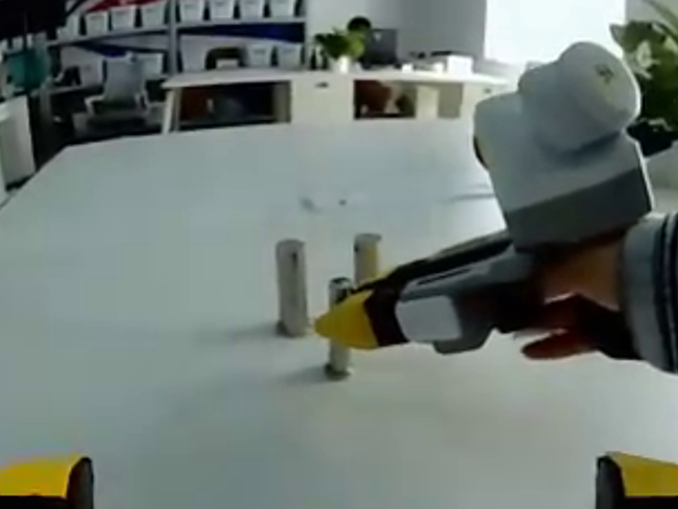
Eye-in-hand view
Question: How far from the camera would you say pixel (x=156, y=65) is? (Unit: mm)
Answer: Approx. 4452 millimeters

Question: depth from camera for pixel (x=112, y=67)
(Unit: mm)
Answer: Approx. 4253 millimeters

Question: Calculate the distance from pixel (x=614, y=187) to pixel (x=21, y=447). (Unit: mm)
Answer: Approx. 321 millimeters

